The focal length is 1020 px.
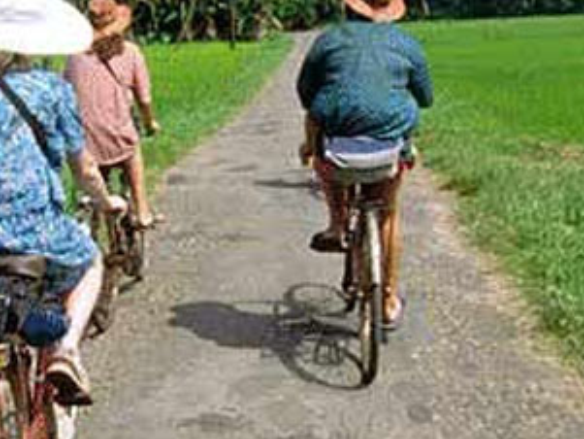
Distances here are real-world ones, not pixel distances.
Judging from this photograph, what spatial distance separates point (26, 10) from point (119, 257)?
118 inches

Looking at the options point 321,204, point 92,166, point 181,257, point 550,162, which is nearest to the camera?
point 92,166

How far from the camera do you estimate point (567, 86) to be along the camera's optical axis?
19713 millimetres

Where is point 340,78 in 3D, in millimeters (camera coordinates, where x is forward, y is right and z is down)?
(4657, 218, -644)

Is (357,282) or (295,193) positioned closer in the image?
(357,282)

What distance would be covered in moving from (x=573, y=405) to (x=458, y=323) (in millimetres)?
1223

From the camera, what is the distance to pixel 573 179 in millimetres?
9423

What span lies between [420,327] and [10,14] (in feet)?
10.3

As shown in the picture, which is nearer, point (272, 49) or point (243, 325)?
point (243, 325)

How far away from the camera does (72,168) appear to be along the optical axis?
3392 mm

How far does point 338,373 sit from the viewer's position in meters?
4.76

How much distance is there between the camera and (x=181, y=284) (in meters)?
6.40

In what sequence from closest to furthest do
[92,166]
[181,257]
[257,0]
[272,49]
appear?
[92,166] → [181,257] → [272,49] → [257,0]

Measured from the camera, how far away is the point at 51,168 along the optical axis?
126 inches

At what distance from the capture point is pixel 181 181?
10.4 m

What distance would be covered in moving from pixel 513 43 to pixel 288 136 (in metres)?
24.4

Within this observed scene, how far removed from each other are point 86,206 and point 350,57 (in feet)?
5.63

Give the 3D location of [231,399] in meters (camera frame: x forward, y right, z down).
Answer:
(4.44, -0.26, 0.77)

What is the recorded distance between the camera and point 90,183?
3.45m

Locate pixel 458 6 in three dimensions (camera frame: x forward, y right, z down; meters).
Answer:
(70.76, 11.47, -14.71)

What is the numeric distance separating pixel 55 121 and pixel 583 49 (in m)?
30.1

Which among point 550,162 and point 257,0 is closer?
point 550,162

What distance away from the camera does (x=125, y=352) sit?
514 centimetres
